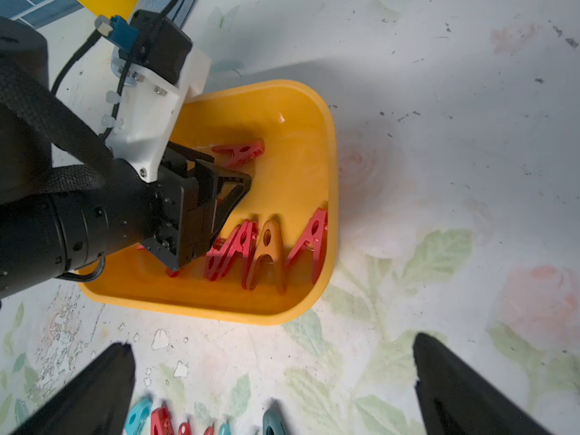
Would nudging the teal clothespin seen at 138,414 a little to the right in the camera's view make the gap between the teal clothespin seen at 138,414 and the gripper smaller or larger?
Smaller.

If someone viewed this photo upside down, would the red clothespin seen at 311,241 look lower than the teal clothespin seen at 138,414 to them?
Yes.

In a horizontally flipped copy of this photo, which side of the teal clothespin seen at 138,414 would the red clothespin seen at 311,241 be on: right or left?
Left.

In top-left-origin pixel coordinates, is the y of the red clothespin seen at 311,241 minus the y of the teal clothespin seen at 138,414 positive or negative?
Negative.

